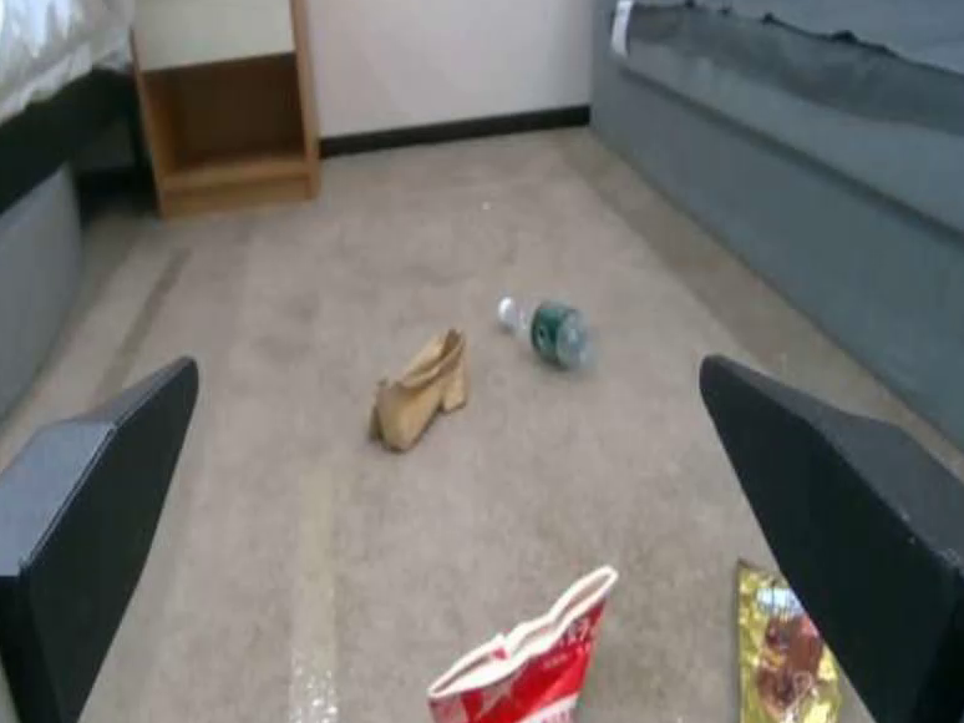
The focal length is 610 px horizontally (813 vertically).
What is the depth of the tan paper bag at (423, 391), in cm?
80.7
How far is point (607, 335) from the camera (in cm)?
93.0
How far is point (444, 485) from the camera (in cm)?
70.9
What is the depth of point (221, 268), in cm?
126.0
